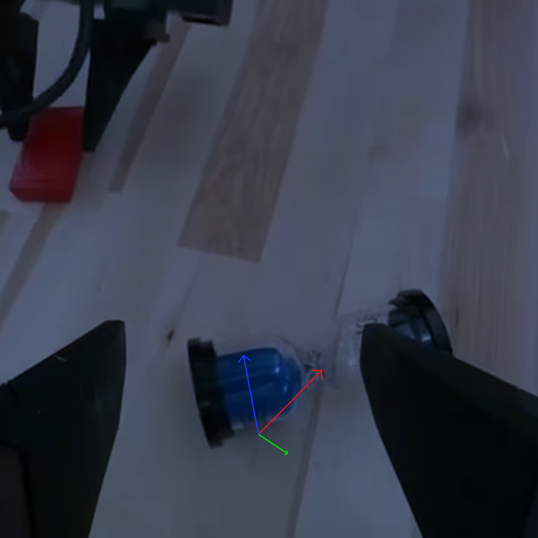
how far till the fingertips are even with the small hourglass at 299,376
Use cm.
8.8 centimetres
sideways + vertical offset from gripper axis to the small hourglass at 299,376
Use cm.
3.2 centimetres to the right, 6.8 centimetres down
